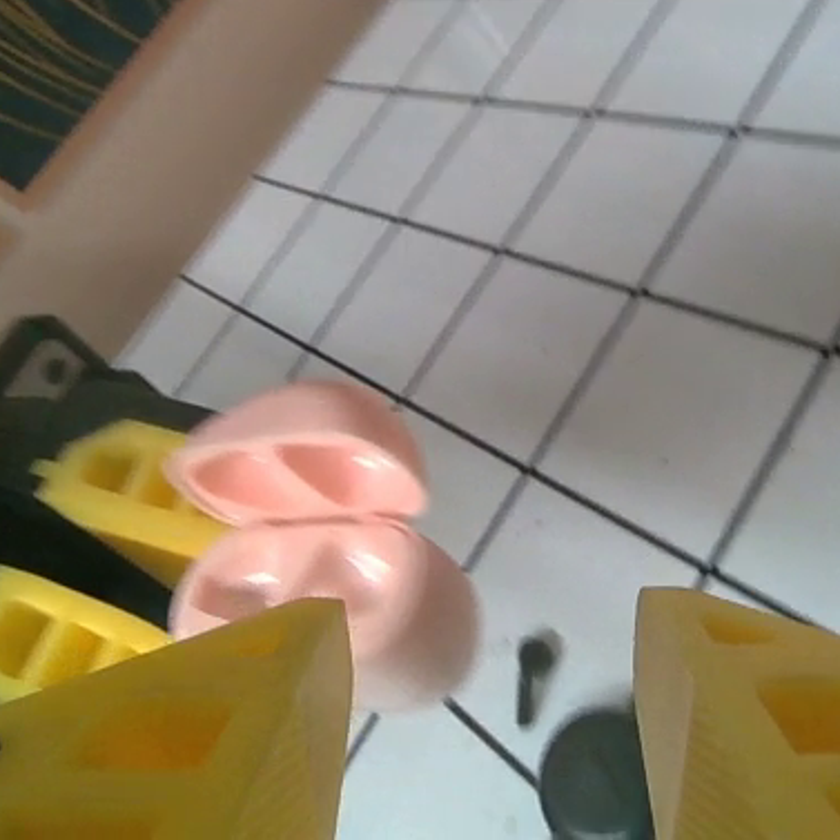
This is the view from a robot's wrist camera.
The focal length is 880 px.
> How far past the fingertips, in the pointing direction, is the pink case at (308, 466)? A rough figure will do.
4 centimeters
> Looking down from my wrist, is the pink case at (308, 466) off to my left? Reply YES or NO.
YES
